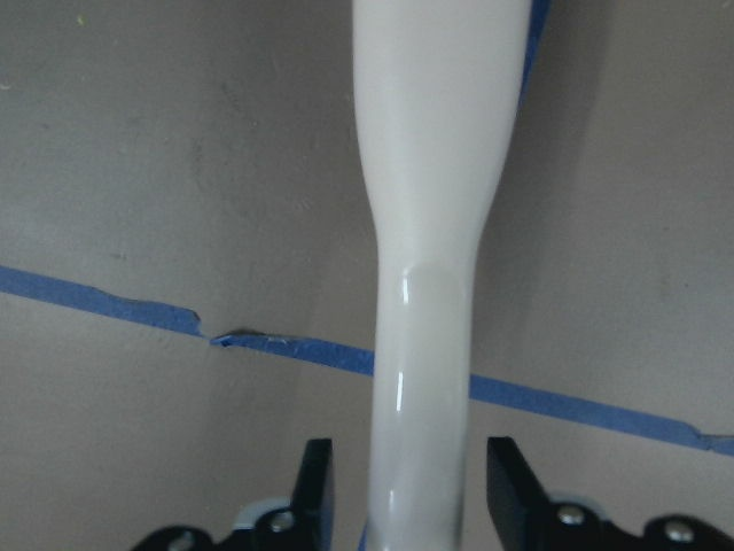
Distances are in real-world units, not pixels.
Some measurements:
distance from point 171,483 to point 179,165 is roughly 127 mm
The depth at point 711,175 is 170 mm.
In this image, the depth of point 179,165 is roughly 175 mm.
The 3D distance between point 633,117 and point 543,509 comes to 120 mm.
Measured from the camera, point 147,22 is 161 mm away.
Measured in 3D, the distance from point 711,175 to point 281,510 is 163 mm.
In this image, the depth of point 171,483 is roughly 214 mm.
